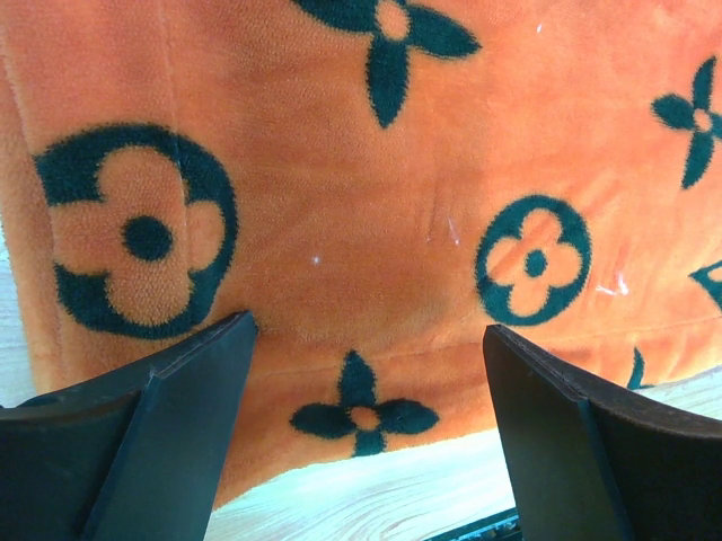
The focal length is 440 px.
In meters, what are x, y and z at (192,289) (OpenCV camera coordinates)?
(-0.053, 0.004, 0.131)

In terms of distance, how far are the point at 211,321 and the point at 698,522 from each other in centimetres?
12.4

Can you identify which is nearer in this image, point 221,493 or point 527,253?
point 221,493

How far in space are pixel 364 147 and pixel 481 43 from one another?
5.0cm

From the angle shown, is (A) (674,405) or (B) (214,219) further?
(A) (674,405)

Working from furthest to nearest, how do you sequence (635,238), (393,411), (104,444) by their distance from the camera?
(635,238)
(393,411)
(104,444)

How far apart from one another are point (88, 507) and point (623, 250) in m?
0.21

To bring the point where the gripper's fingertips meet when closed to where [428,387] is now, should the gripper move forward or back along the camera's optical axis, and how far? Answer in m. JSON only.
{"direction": "forward", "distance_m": 0.031}

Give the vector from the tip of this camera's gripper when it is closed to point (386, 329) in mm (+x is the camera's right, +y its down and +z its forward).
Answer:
(8, 2, 17)

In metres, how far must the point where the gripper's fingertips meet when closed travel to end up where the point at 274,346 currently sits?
0.03

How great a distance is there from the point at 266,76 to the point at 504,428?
12.3 cm

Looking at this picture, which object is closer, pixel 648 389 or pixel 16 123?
pixel 16 123

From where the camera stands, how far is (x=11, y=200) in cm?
11.2

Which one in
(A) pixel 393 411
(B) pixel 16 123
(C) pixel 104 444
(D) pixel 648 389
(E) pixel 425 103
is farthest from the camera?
(D) pixel 648 389

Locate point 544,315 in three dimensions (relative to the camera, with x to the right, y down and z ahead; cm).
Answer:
(7.7, 1.8, 19.1)

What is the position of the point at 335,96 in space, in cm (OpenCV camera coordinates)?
(-1.0, -5.6, 13.7)

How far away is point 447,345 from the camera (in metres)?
0.18

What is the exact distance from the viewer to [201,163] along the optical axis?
12.4 cm

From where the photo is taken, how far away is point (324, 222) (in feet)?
0.48

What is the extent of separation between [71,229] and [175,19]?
6.3 centimetres

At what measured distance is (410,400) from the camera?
0.587 ft

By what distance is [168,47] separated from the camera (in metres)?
0.12

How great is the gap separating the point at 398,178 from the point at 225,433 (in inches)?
3.89

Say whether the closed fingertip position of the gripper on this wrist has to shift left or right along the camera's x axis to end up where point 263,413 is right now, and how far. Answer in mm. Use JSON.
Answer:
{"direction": "left", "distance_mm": 36}

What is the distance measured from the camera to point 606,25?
15.7 centimetres

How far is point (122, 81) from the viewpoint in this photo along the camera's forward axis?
11.3cm

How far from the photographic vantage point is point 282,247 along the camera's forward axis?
144 millimetres
